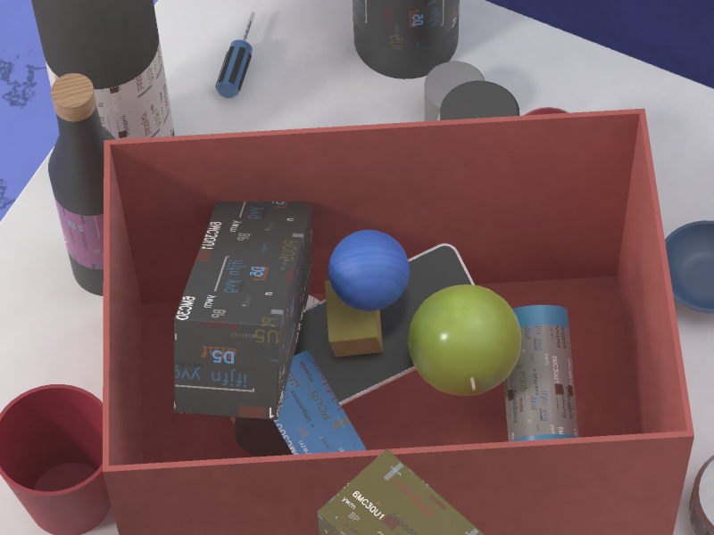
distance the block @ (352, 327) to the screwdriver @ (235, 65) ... 0.4 m
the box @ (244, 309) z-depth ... 1.5 m
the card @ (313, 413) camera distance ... 1.6 m
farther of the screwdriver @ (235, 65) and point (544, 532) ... the screwdriver @ (235, 65)
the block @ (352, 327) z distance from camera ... 1.6 m
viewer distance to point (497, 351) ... 1.6 m
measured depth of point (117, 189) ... 1.6 m
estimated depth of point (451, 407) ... 1.7 m
